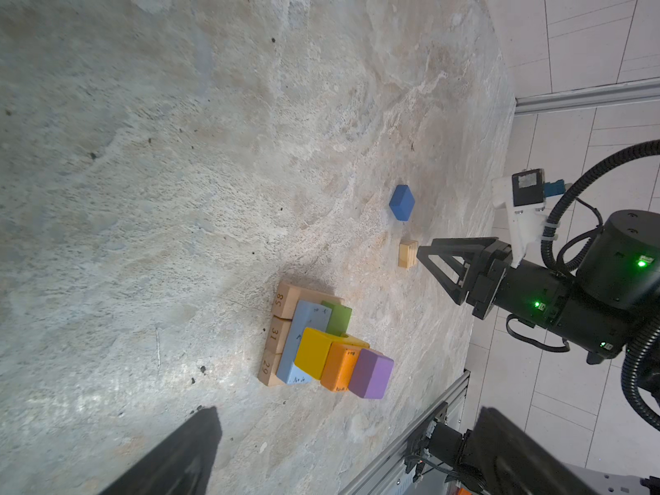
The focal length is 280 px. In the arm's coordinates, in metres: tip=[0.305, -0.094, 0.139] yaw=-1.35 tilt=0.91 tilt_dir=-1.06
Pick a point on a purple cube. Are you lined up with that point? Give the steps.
Purple cube: pixel (371, 373)
Where the gripper would land if lowered straight down: (182, 319)
Error right in the image ≈ 0.084 m
Error up in the image ≈ -0.043 m
Image right, in the arm's axes = (cos(yaw), sin(yaw)) = (cos(-1.35), sin(-1.35)) = (0.219, -0.976)
Image up, in the arm's axes = (-sin(yaw), cos(yaw)) = (0.976, 0.219)
Move = error right × image right + error up × image up = 0.084 × (0.219, -0.976) + (-0.043) × (0.976, 0.219) = (-0.024, -0.091) m
Target = tip + move = (0.305, -0.094) + (-0.024, -0.091) = (0.281, -0.185) m
Length of the move = √((-0.024)² + (-0.091)²) = 0.094 m
Lined up (within 0.02 m)? 0.094 ≥ 0.02, so no
